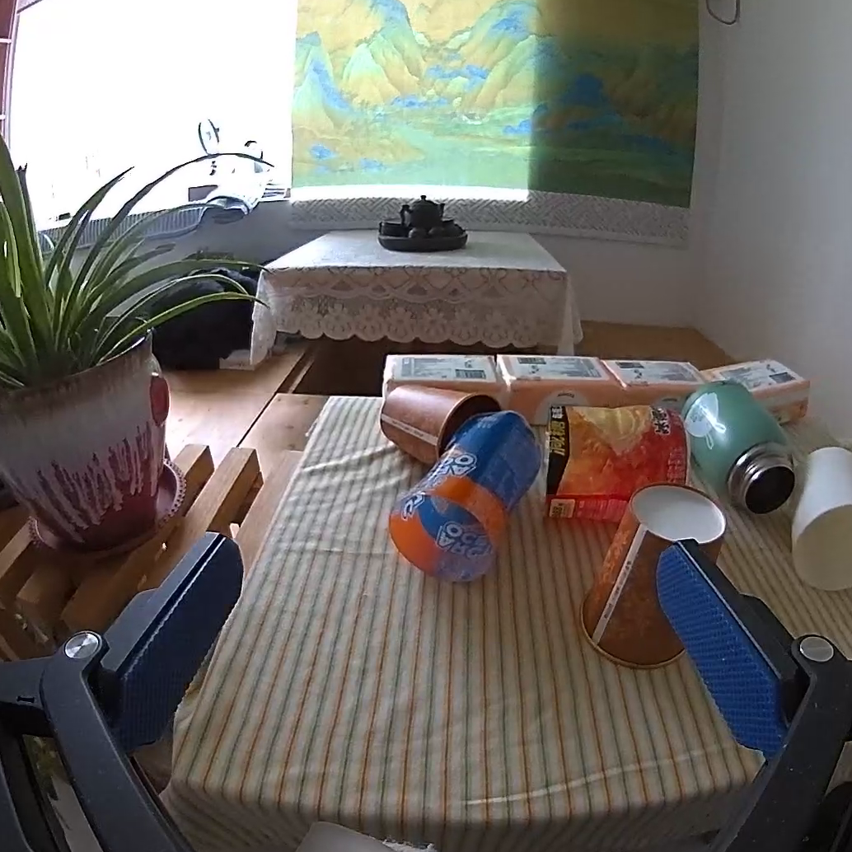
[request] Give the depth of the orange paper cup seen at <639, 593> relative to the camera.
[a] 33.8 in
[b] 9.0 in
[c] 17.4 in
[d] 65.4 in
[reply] b
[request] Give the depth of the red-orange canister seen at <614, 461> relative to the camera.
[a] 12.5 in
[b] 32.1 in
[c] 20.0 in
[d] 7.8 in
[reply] a
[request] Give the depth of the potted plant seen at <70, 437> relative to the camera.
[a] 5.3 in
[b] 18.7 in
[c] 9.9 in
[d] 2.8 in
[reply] c
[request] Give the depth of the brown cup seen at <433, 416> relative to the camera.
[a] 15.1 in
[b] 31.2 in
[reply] a
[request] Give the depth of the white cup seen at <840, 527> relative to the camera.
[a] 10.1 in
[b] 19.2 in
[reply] a
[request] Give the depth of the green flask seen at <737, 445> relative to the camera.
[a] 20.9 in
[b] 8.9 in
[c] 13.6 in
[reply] c
